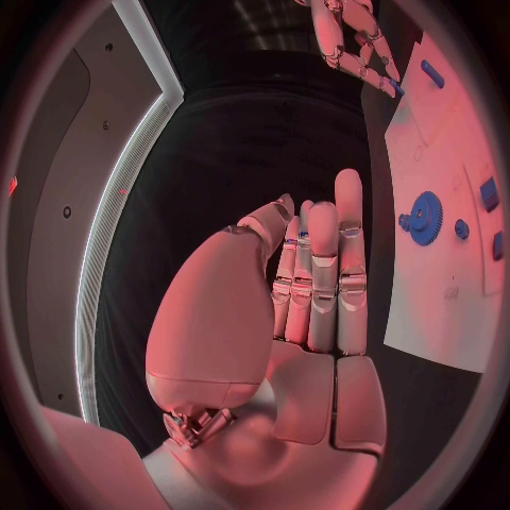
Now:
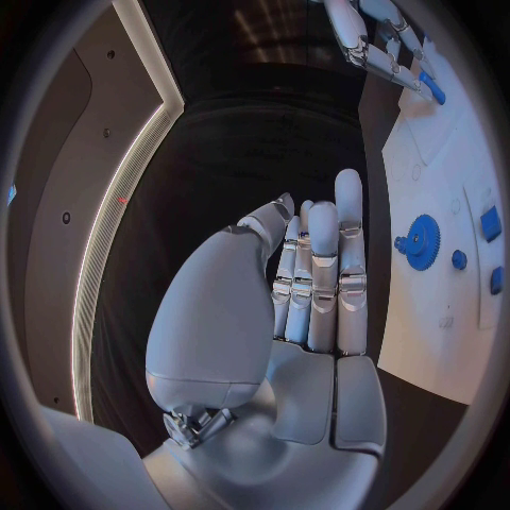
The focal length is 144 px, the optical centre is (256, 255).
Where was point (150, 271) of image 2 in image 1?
[153, 261]
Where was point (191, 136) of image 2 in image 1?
[192, 125]
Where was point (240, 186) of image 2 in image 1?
[243, 173]
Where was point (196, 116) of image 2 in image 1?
[195, 105]
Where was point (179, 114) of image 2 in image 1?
[178, 103]
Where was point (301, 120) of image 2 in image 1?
[303, 107]
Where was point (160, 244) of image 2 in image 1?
[163, 234]
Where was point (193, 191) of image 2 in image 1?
[195, 180]
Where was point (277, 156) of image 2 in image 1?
[280, 143]
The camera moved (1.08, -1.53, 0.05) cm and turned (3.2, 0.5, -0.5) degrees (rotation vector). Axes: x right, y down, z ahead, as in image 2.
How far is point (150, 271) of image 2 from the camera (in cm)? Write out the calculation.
In image 1: (153, 261)
Lens distortion: too large to triangulate
Depth ≈ 75.3 cm
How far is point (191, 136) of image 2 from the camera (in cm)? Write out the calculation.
In image 1: (192, 125)
Lens distortion: too large to triangulate
Depth ≈ 103.4 cm
